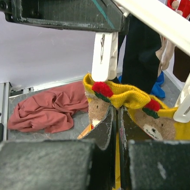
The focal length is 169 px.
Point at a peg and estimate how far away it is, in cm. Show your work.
Location: (104, 56)
Edge pixels: (103, 81), (105, 32)
Size in pixels = √((105 − 103)² + (81 − 32)²) = 49 px
Physical size ≈ 3.9 cm
Depth = focal length × physical size / size in pixels = 169 × 3.9 / 49 = 13.5 cm
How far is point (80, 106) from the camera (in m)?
0.622
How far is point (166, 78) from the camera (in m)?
0.842
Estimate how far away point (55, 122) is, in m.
0.567
